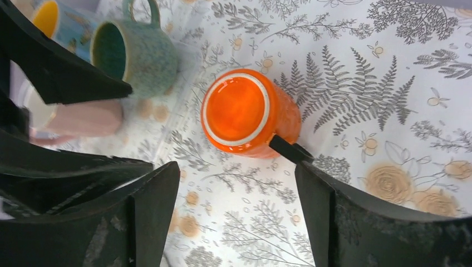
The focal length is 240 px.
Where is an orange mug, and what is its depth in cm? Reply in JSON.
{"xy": [251, 119], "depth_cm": 21.8}
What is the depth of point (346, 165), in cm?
25.5
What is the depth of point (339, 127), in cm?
26.3
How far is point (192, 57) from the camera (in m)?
0.37
